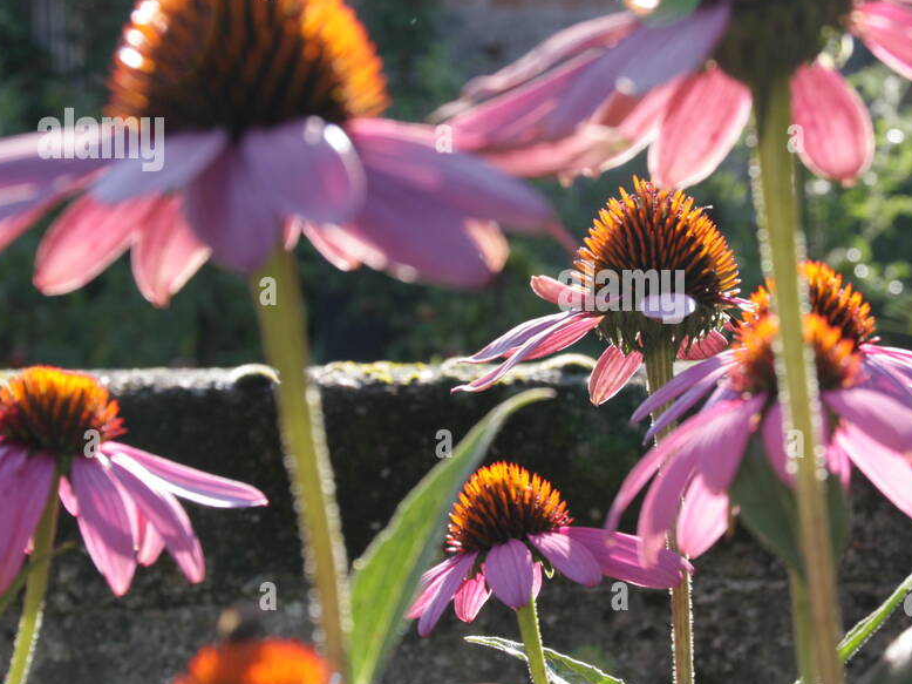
depth reading for the green leaf at (413, 547) (meters) = 0.308
point-to-point distance the green leaf at (413, 547)–the surface at (27, 440) (meters) = 0.131
distance between the orange spiky center cone at (244, 40) and the green stem at (803, 426) (meters) = 0.094
estimated 3D distance, the drooping pink petal at (447, 175) to the pink petal at (184, 478) (meters) = 0.140
